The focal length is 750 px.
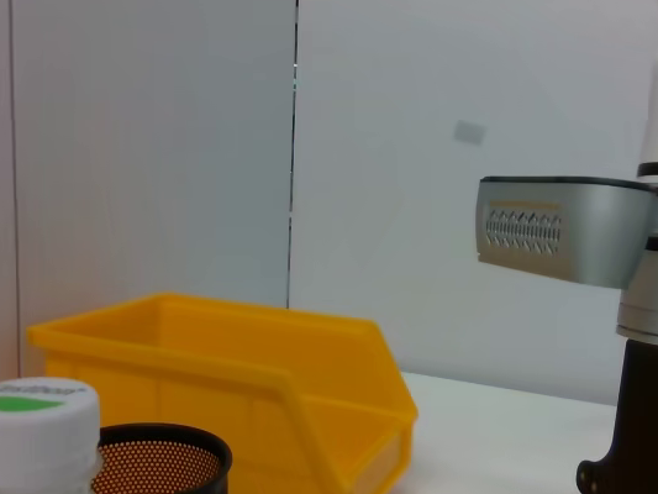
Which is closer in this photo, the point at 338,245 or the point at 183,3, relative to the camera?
the point at 183,3

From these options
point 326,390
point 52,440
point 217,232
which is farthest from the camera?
point 217,232

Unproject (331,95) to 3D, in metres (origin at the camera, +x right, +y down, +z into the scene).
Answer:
(0.003, -0.166, 0.830)

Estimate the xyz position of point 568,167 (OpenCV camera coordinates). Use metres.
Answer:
(0.239, -0.079, 0.757)

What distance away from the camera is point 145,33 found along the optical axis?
0.594 m

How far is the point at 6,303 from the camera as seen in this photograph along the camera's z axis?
0.488m

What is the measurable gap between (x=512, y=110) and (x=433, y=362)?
0.925 feet

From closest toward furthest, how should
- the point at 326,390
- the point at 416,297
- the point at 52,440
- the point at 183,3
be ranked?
the point at 52,440, the point at 326,390, the point at 183,3, the point at 416,297

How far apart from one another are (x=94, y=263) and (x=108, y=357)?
0.435ft

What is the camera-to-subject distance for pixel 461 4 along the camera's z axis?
772 millimetres

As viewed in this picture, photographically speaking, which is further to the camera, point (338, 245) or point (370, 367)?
point (338, 245)

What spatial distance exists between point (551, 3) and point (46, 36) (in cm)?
47.9

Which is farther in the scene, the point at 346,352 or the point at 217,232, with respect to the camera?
the point at 217,232

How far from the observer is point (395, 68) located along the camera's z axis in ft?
2.633

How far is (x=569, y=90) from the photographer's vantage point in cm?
74.8

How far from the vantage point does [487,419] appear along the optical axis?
0.689 m

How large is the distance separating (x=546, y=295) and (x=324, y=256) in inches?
9.69

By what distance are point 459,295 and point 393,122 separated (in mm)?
200

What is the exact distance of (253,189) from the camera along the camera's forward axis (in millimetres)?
776

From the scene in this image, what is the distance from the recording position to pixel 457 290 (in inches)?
31.92

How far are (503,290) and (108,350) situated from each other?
0.470 meters

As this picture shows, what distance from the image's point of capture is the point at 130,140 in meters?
0.587

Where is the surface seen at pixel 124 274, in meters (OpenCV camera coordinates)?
(-0.162, 0.022, 0.594)
